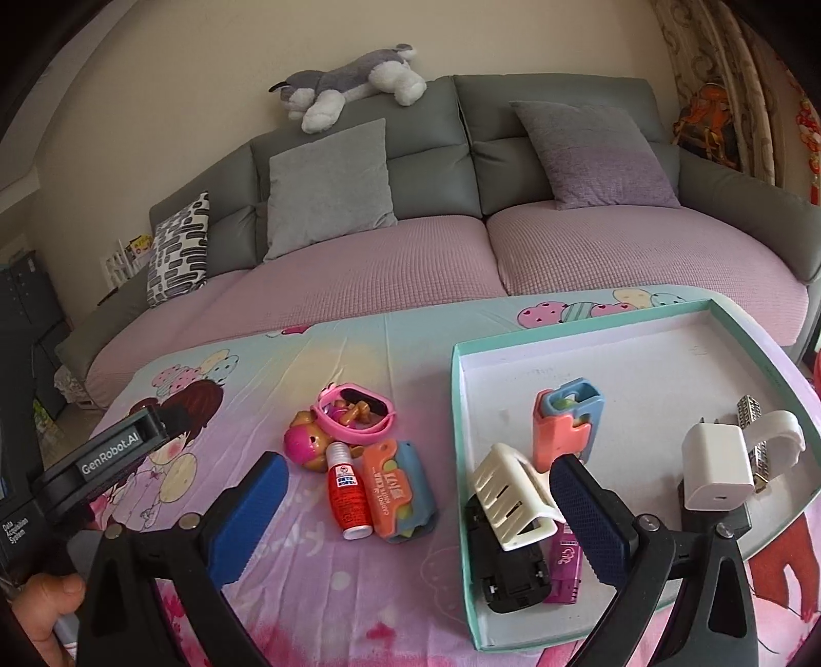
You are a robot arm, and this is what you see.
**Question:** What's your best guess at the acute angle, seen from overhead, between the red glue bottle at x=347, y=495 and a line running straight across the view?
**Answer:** 76°

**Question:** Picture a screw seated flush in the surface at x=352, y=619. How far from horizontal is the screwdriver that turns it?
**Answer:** 90°

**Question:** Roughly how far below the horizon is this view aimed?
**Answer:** 33°

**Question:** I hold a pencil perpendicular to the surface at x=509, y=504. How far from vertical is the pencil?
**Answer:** 49°

